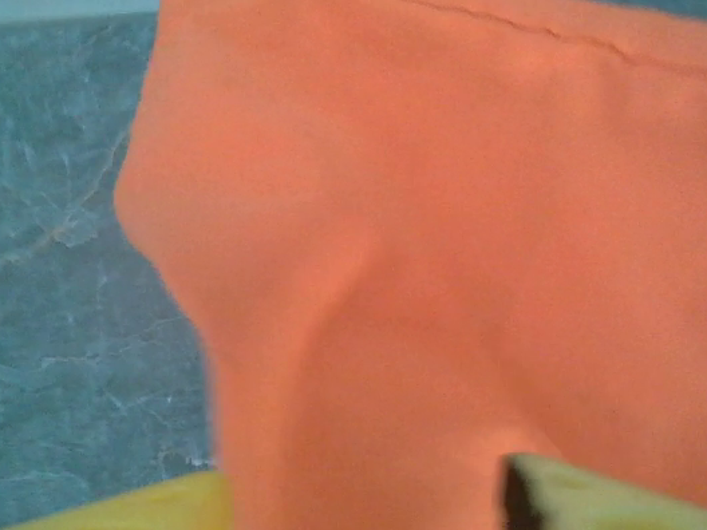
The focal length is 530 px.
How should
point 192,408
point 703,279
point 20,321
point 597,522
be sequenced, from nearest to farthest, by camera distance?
1. point 597,522
2. point 703,279
3. point 192,408
4. point 20,321

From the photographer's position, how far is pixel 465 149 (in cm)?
22.4

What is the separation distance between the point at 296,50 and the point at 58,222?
0.15 meters

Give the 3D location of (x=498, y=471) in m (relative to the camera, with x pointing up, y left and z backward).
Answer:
(-0.079, -0.056, -0.197)

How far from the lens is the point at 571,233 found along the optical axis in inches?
8.18

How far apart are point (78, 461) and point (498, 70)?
26.4 cm

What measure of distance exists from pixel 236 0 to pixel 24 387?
0.22 m

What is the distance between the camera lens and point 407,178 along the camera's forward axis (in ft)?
0.75

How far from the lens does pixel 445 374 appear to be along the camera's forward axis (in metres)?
0.21

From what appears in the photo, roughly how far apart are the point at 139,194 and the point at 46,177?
0.06 metres

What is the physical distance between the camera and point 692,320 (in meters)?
0.19

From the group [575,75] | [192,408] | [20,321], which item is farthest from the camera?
[20,321]

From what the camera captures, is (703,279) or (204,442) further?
(204,442)

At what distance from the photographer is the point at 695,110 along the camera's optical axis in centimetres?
20.3

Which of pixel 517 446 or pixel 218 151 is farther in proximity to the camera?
pixel 218 151

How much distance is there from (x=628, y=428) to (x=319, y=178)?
0.16 m

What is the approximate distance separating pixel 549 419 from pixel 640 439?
33 mm

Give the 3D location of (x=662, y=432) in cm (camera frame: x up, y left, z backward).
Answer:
(-6.2, -11.4, -18.9)

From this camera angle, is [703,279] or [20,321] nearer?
[703,279]

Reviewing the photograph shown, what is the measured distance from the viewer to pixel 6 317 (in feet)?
0.89

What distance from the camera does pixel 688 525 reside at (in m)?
0.06

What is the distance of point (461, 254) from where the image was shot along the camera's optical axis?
218mm

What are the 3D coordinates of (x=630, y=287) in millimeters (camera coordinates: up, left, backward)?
(-8, -106, -199)
